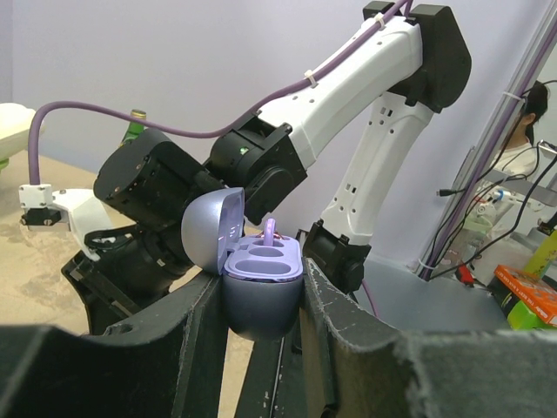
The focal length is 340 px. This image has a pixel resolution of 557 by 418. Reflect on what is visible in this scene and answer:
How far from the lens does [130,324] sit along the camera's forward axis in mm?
78

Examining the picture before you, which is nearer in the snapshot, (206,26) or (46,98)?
(206,26)

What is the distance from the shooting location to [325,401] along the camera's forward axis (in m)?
0.074

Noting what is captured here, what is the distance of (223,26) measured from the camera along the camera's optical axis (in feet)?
2.224

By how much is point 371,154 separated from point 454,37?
0.494 feet

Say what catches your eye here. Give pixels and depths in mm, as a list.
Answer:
- open lilac charging case (262, 305): 106 mm

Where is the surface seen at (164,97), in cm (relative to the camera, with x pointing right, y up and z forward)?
(-26.1, 24.9, 73.9)

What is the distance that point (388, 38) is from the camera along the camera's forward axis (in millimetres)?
332

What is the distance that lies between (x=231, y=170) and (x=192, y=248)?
196mm

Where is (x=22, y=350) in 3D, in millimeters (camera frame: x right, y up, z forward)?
(-25, -13, 33)

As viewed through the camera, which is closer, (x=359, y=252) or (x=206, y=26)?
(x=359, y=252)

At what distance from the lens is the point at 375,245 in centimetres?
80.0

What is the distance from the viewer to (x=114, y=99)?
75.2cm

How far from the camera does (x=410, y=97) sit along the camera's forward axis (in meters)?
0.385

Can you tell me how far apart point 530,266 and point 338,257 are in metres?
0.634

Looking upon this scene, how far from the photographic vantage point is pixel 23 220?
282mm

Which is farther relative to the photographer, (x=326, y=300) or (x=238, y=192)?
(x=238, y=192)

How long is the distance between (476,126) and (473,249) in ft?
0.999
